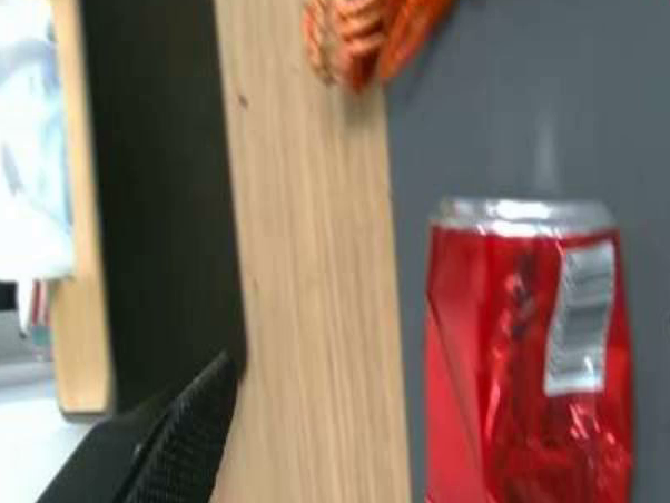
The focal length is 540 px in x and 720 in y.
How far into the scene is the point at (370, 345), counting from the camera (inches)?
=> 11 in
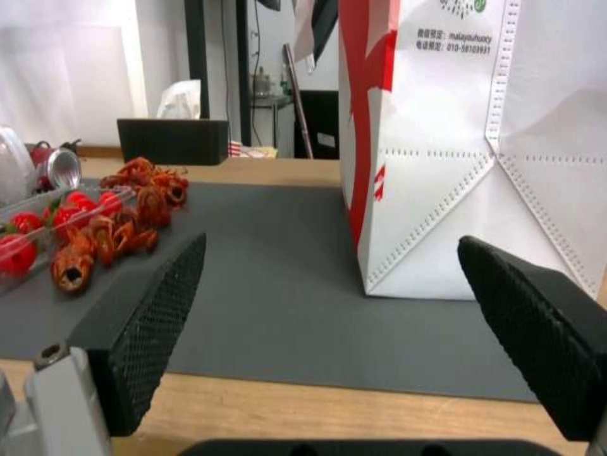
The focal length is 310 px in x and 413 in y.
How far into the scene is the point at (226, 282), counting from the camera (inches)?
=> 11 in
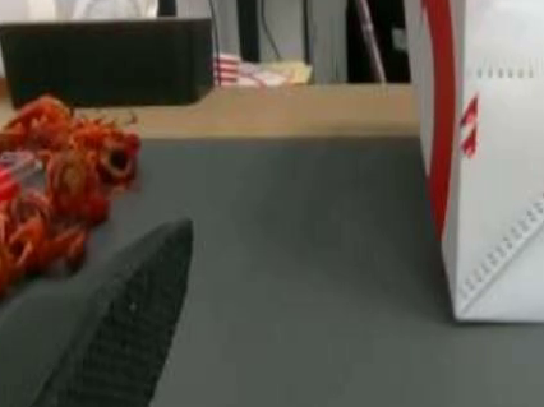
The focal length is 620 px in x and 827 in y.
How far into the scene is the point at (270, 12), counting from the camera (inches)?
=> 71 in
